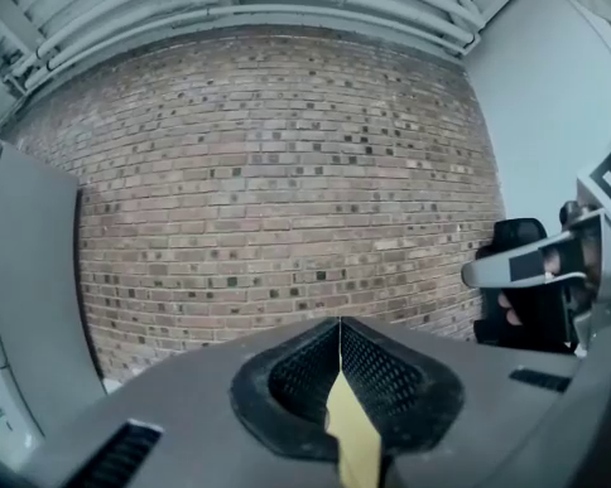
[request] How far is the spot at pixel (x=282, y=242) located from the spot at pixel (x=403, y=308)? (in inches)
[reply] 26.0 inches
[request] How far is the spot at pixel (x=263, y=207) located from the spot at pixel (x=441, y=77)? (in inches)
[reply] 61.5 inches
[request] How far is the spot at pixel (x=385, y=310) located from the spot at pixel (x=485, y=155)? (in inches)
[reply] 49.7 inches
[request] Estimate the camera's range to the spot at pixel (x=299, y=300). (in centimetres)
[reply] 82.2 centimetres
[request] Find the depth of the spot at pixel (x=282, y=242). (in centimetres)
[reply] 81.6 centimetres
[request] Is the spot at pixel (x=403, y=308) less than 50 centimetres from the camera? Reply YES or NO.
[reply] NO
